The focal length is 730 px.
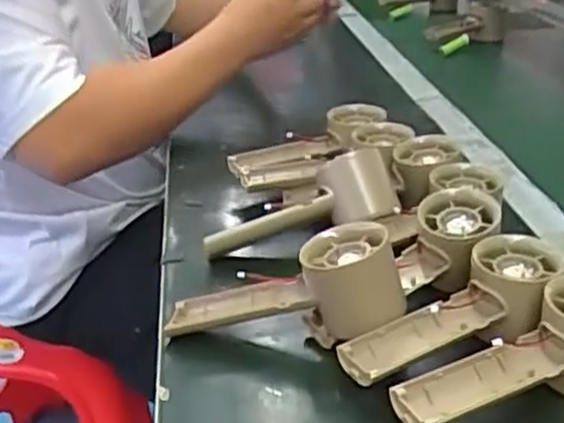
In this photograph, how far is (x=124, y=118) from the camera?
86.7cm

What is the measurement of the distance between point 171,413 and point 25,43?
43.1 cm

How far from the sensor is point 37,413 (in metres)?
1.476

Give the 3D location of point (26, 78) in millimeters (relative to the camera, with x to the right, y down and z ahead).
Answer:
(-245, -128, 704)

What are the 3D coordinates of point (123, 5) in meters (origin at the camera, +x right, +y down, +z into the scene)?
(-0.238, -0.308, 1.094)

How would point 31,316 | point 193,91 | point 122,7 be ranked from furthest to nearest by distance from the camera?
point 122,7 > point 31,316 > point 193,91

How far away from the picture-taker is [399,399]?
386 mm

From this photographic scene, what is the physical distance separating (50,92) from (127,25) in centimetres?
40.3

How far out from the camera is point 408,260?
517 millimetres

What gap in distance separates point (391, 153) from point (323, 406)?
0.278 m

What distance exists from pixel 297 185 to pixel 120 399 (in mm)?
523

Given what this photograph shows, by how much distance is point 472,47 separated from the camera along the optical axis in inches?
47.67

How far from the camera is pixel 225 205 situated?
66.1cm

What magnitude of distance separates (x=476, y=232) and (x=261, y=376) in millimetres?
179

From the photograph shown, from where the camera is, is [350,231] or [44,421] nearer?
[350,231]

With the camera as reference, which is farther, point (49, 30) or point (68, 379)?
point (68, 379)

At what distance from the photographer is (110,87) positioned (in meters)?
0.838

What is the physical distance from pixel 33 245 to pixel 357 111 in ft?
1.428

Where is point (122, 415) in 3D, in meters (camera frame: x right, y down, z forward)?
(-0.225, 0.287, 1.032)

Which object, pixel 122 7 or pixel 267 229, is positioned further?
pixel 122 7

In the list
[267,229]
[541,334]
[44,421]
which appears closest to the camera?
[541,334]

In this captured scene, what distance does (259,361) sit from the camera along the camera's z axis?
47.4 cm

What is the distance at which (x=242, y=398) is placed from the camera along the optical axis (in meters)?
0.439
